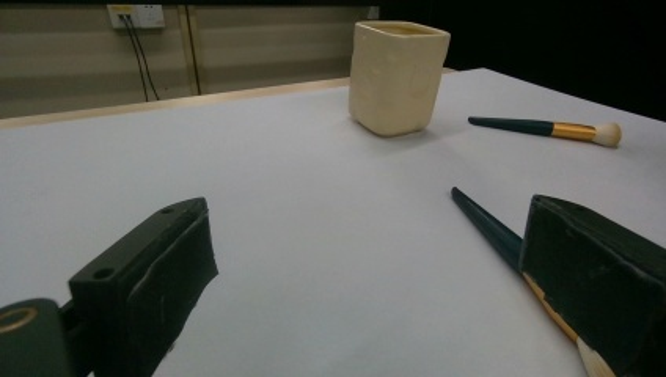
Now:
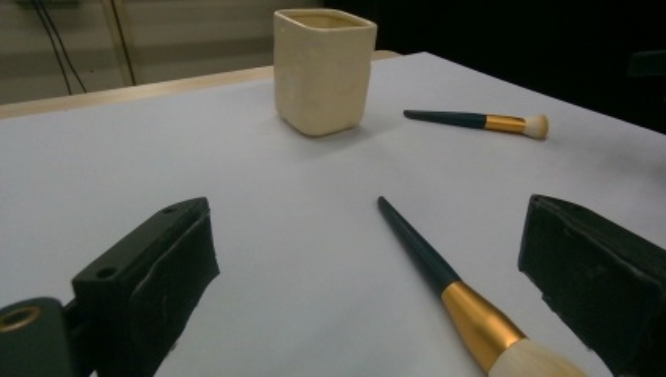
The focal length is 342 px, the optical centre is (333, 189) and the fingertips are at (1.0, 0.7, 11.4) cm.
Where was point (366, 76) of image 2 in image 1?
[437, 82]
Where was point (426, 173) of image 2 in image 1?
[495, 172]
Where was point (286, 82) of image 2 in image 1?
[362, 85]
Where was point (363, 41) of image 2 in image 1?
[437, 48]
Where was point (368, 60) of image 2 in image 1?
[440, 67]
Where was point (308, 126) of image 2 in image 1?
[381, 126]
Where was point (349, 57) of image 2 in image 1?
[424, 61]
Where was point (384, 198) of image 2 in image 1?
[457, 189]
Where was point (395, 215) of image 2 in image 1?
[470, 204]
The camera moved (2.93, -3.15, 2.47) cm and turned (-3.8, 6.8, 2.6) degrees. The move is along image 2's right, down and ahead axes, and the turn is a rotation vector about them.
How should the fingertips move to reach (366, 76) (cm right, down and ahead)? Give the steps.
In image 1: (437, 82)
Lens distortion: small
Without the rotation = (437, 82) rotated by (3.8, -6.8, -2.6) degrees = (391, 56)
Disparity in x = 391 - 366 = 25 px
Pixels from centre = 391 - 333 = 58 px
Depth = (focal length * move right - pixels from centre * move ahead) / disparity = (342 * 2.93 - 58 * 2.47) / 25 = (1002.06 - 143.26) / 25 = 858.8 / 25 = 34.4 cm
Right of the camera = (x - centre x) * depth / focal length = (366 - 333) * 34.4 / 342 = 3.3 cm
Down from the camera = (y - centre y) * depth / focal length = (76 - 189) * 34.4 / 342 = -11.4 cm
From the fingertips = (right, down, depth) - fingertips = (3.3, -11.4, 34.4) - (1.0, 0.7, 11.4) = (2.3, -12.1, 23.0) cm
Would closing now pinch that exact spot? no
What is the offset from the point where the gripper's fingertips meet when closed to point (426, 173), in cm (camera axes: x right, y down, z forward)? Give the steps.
In image 1: (495, 172)
Lens distortion: small
Without the rotation = (495, 172) rotated by (3.8, -6.8, -2.6) degrees = (447, 144)
Disparity in y = 144 - 173 = -29 px
Pixels from centre = 144 - 189 = -45 px
Depth = (focal length * move down - pixels from centre * move ahead) / disparity = (342 * (-3.15) - (-45) * 2.47) / (-29) = (-1077.3 - (-111.15)) / (-29) = -966.15 / (-29) = 33.3 cm
Right of the camera = (x - centre x) * depth / focal length = (426 - 333) * 33.3 / 342 = 9.1 cm
Down from the camera = (y - centre y) * depth / focal length = (173 - 189) * 33.3 / 342 = -1.6 cm
From the fingertips = (right, down, depth) - fingertips = (9.1, -1.6, 33.3) - (1.0, 0.7, 11.4) = (8.1, -2.3, 21.9) cm
Would closing now pinch that exact spot? no
